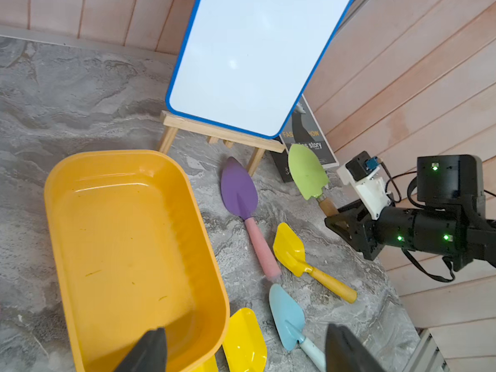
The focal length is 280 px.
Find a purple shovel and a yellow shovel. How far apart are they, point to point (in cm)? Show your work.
Purple shovel: at (238, 189), depth ≈ 51.0 cm
Yellow shovel: at (243, 344), depth ≈ 38.4 cm
Gap in the image plane ≈ 19.4 cm
Depth gap = 51.0 - 38.4 = 12.6 cm
Total distance = √(gap in the image plane² + depth gap²) = √(19.4² + 12.6²) = 23.1 cm
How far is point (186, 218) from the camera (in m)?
0.381
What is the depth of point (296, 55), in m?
0.417
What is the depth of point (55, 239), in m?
0.268
